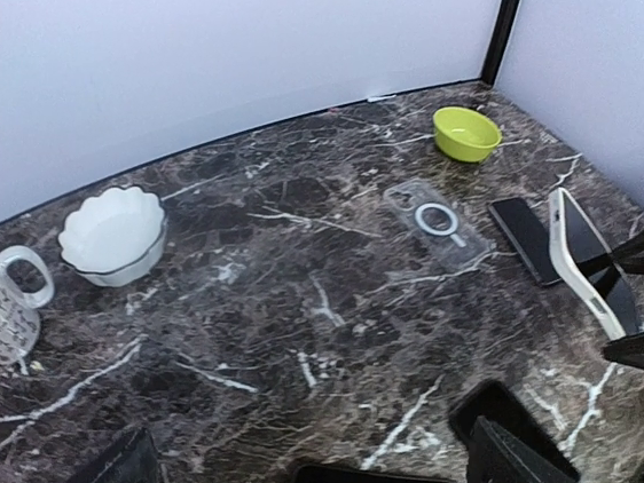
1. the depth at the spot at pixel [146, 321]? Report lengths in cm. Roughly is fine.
About 39 centimeters.
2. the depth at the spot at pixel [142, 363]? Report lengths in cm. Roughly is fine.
Around 35 centimeters.
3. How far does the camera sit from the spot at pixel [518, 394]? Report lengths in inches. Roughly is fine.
Looks like 14 inches.
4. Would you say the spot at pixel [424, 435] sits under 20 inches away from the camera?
yes
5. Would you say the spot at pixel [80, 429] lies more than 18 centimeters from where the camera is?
yes
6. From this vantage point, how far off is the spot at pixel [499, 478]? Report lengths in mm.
Depth: 75 millimeters.
